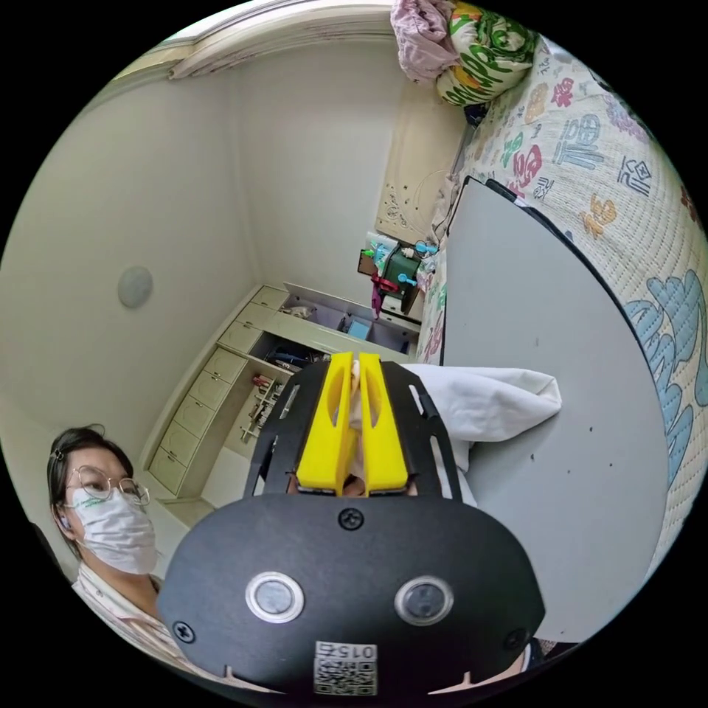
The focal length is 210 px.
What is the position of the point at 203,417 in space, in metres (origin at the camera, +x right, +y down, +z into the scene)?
(-1.832, 0.719, 2.131)

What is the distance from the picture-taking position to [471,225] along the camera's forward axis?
0.613 metres

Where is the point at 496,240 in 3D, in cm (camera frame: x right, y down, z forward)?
(35.3, -28.9, 38.7)

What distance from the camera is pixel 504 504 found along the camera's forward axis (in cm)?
16.9

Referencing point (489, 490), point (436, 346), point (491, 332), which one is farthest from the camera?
point (436, 346)

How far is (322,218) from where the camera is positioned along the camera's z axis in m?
2.013

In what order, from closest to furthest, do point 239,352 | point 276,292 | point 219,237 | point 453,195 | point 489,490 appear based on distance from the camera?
point 489,490 → point 453,195 → point 219,237 → point 239,352 → point 276,292

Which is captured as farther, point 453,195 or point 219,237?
point 219,237

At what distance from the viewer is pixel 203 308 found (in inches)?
87.73

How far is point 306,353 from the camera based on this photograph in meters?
2.815

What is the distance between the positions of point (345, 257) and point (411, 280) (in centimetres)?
96.2

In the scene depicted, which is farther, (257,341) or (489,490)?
(257,341)

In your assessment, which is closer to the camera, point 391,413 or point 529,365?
point 391,413

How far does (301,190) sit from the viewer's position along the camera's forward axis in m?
1.795

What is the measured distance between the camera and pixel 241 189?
1874mm

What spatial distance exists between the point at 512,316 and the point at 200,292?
287.3 cm

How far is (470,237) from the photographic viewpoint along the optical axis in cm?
60.1

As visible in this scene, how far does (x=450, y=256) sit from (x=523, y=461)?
0.973 m

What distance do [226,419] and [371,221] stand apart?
2975mm

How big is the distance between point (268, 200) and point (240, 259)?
3.061ft

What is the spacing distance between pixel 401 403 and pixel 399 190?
2.080 m

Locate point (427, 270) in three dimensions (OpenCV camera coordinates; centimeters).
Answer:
(54.7, -64.3, 138.3)

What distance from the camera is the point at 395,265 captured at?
6.005ft
